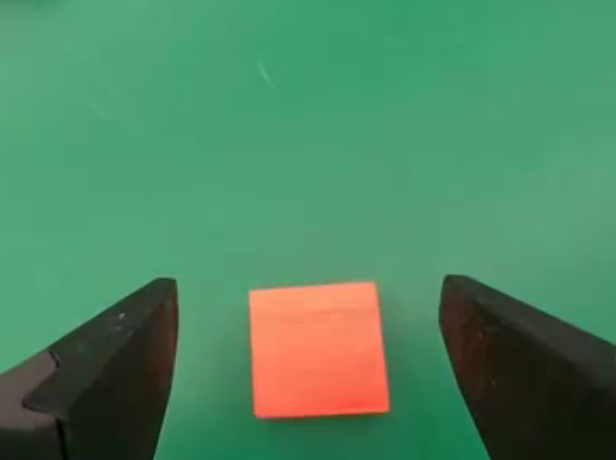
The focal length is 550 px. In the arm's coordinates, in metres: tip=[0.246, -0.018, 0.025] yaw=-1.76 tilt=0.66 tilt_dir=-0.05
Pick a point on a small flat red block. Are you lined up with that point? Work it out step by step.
Small flat red block: pixel (319, 349)
Where the gripper would land if lowered vertically: (307, 317)
Error right in the image: about 0.002 m
Error up in the image: about -0.008 m
Image right, in the arm's axes = (cos(yaw), sin(yaw)) = (cos(-1.76), sin(-1.76)) = (-0.188, -0.982)
Image up, in the arm's axes = (-sin(yaw), cos(yaw)) = (0.982, -0.188)
Move = error right * image right + error up * image up = 0.002 * (-0.188, -0.982) + (-0.008) * (0.982, -0.188) = (-0.008, 0.000) m
Target = tip + move = (0.246, -0.018) + (-0.008, 0.000) = (0.238, -0.018) m
Distance to move = sqrt((-0.008)^2 + 0.000^2) = 0.008 m
Lined up (within 0.02 m)? 0.008 < 0.02, so yes
